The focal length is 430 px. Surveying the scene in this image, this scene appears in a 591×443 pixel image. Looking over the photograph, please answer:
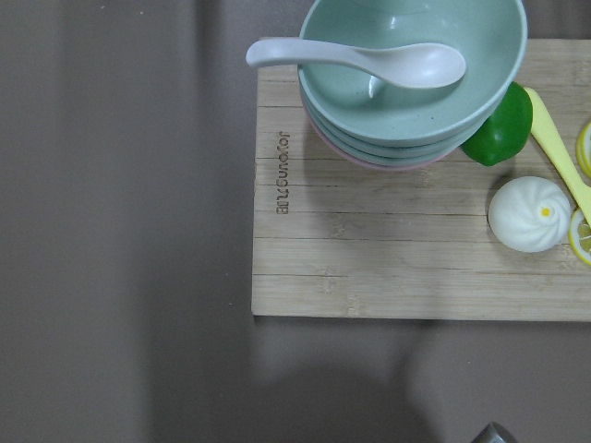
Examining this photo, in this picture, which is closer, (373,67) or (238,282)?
(373,67)

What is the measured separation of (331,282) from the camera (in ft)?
1.158

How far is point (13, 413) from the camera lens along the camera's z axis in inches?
14.24

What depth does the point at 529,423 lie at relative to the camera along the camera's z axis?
349 millimetres

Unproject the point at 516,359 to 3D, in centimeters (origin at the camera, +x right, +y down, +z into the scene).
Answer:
(18.3, 11.6, 35.4)

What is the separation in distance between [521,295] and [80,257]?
0.373 metres

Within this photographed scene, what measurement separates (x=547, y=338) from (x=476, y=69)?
0.228m

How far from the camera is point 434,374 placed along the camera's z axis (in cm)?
35.5

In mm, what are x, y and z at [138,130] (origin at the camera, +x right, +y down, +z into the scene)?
(-141, -79, 379)

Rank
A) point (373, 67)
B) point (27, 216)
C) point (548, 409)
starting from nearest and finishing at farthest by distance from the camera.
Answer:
point (373, 67)
point (548, 409)
point (27, 216)

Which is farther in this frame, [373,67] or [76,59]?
[76,59]

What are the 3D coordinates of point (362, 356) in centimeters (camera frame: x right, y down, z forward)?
(5.5, 11.4, 35.7)

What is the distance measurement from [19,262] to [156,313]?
0.424 feet

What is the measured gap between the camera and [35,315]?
368 millimetres

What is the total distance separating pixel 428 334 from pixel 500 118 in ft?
0.592

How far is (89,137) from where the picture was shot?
379 millimetres

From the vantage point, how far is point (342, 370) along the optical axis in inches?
14.05

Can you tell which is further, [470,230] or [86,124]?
[86,124]

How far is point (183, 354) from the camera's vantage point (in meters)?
0.361

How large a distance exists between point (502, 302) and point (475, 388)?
7.5 cm

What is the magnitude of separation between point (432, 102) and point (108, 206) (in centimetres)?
27.9

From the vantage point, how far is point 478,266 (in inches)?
13.86

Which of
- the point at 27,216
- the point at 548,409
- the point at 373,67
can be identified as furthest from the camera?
the point at 27,216
